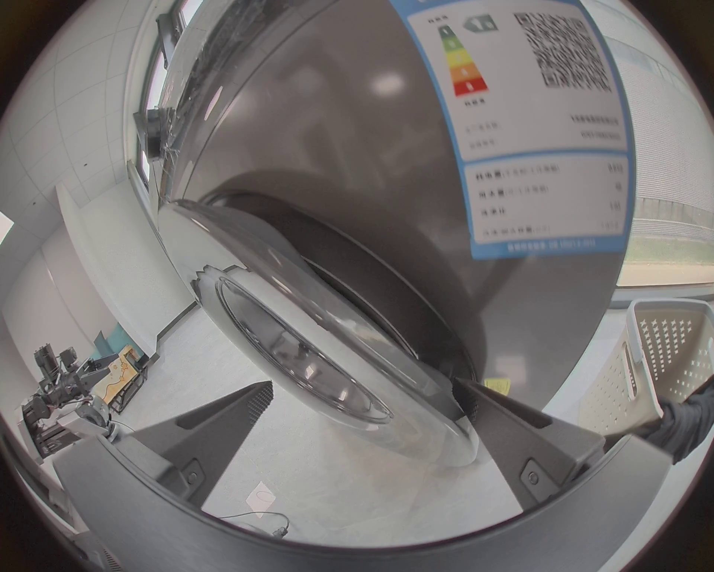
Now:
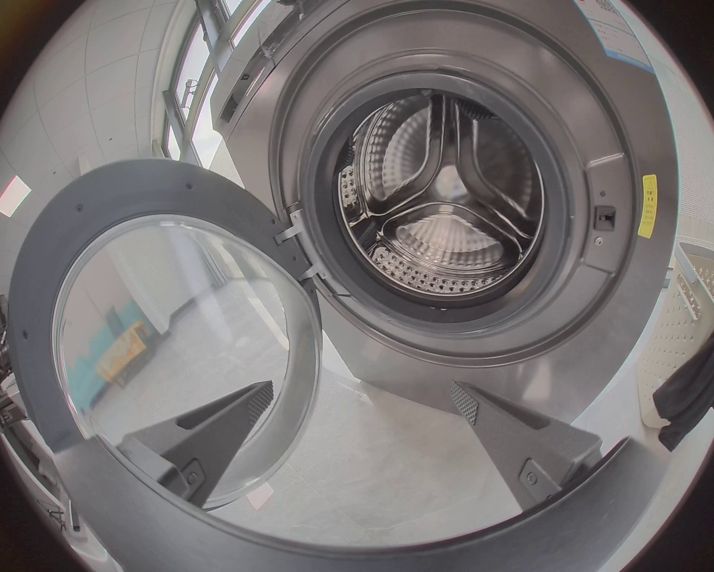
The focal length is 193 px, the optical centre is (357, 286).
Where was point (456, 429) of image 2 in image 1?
[394, 455]
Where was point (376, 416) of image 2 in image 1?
[333, 440]
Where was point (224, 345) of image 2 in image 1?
[210, 369]
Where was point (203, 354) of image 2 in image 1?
[192, 377]
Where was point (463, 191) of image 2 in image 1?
hidden
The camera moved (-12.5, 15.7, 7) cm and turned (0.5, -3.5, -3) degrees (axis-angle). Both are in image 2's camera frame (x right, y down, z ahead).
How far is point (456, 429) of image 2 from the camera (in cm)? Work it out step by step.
Match in image 1: (394, 455)
Lens distortion: too large to triangulate
Depth by eye: about 36.2 cm
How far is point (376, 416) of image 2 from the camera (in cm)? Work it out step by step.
Match in image 1: (333, 440)
Lens distortion: too large to triangulate
Depth by eye: about 46.9 cm
